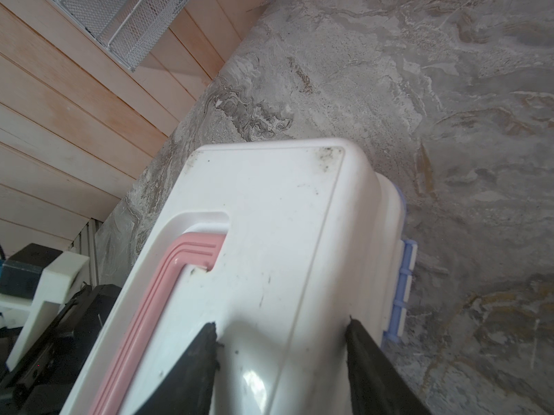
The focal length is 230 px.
Tell me which of the surface at (128, 264) and the ribbed blue hinges at (404, 284) is more distant from the lens. Answer in a sentence.
=> That would be the surface at (128, 264).
How far does the surface at (528, 115) lie from the point of view of this shot? Tell me briefly.
=> 18.1 cm from the camera.
Relative to the surface at (362, 228), how far back does the surface at (234, 185) sit? Tell me briefly.
=> Estimated 3.1 cm.
between the surface at (331, 293) and the surface at (5, 213) which is further from camera
Answer in a sentence.
=> The surface at (5, 213) is further.
If I'm looking through this camera, how far away is the surface at (37, 80)? Tell me briefly.
=> Around 44.1 cm.
